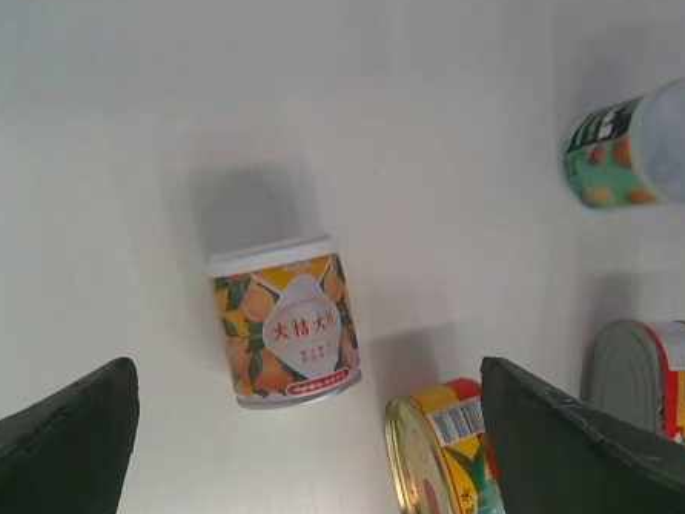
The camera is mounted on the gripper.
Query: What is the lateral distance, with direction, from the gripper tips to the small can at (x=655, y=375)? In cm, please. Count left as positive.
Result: -19.1
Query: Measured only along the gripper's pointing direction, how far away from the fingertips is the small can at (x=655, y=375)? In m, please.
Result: 0.096
